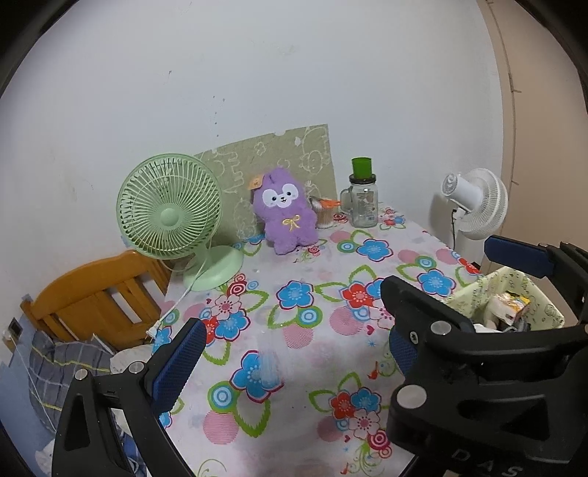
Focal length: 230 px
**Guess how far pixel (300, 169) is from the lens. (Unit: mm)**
620

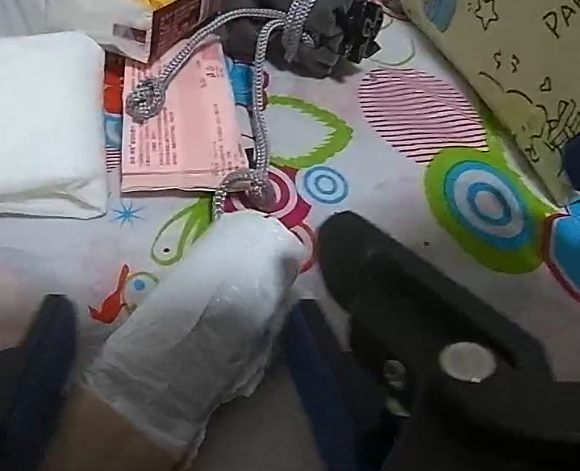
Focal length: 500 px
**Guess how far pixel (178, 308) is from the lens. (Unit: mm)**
110

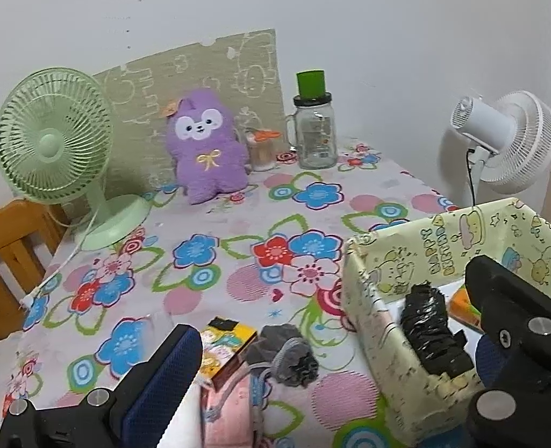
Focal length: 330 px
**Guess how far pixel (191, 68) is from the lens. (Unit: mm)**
618

